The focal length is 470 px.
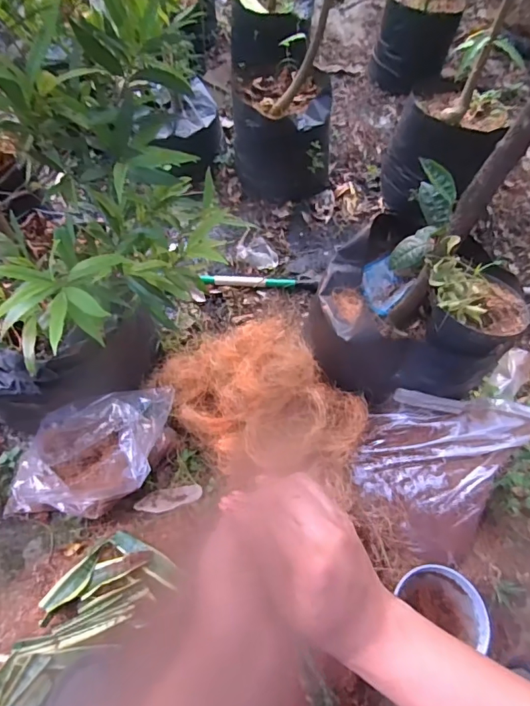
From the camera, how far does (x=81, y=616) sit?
74.5 cm

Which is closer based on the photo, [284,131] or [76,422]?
[76,422]

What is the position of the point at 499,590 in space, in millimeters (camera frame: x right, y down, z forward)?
(396, 403, 796)

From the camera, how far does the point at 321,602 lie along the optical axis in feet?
0.981

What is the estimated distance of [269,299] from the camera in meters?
1.119

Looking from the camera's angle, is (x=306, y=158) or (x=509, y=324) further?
(x=306, y=158)

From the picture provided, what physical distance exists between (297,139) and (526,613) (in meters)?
1.098

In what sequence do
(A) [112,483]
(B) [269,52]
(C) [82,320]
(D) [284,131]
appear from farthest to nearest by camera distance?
(B) [269,52] > (D) [284,131] > (A) [112,483] > (C) [82,320]

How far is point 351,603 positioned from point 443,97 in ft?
4.358

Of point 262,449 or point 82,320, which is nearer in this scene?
point 82,320

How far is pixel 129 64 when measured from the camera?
49.4cm

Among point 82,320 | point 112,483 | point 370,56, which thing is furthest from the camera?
point 370,56

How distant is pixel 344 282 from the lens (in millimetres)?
834

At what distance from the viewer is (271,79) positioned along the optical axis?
124.4 cm

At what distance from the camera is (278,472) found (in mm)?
755

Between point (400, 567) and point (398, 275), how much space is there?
51.6 cm

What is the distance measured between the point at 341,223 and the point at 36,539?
1.022 metres

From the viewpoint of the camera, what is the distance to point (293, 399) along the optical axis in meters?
0.776

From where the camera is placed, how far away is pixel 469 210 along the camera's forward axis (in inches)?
24.87

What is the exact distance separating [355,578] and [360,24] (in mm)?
2050

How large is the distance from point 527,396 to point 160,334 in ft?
2.638

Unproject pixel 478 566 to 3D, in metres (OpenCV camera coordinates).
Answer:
(0.370, 0.371, 0.814)

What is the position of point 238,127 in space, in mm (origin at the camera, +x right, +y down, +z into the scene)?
(-67, -580, 1207)
